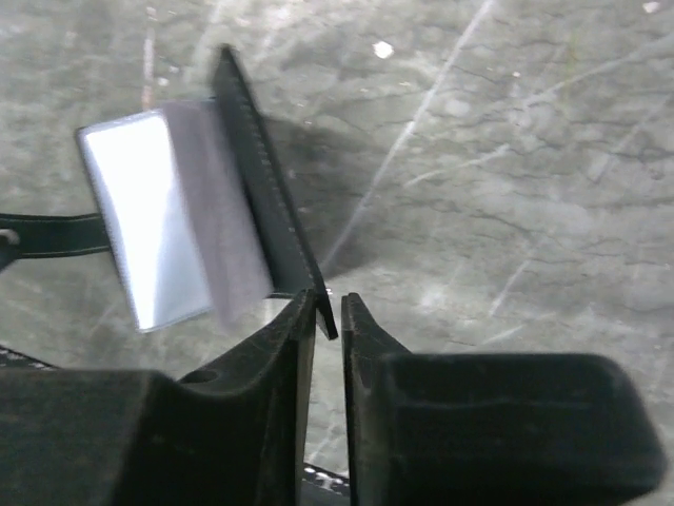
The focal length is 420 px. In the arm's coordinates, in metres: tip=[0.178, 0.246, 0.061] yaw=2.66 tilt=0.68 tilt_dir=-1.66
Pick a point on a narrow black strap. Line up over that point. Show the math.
Narrow black strap: at (28, 236)
Going straight down, the gripper lands at: (371, 258)
Offset right in the image ≈ -0.157 m
Offset up in the image ≈ 0.009 m
Image right, in the arm's axes = (cos(yaw), sin(yaw)) = (cos(2.66), sin(2.66)) = (-0.886, 0.463)
Image up, in the arm's axes = (-sin(yaw), cos(yaw)) = (-0.463, -0.886)
Move = offset right · image right + offset up · image up = -0.157 · (-0.886, 0.463) + 0.009 · (-0.463, -0.886) = (0.135, -0.081) m
Target = tip + move = (0.178, 0.246) + (0.135, -0.081) = (0.313, 0.165) m
Distance to move = √(0.135² + (-0.081)²) = 0.157 m
Lined up to begin with (within 0.02 m)? 0.157 ≥ 0.02, so no
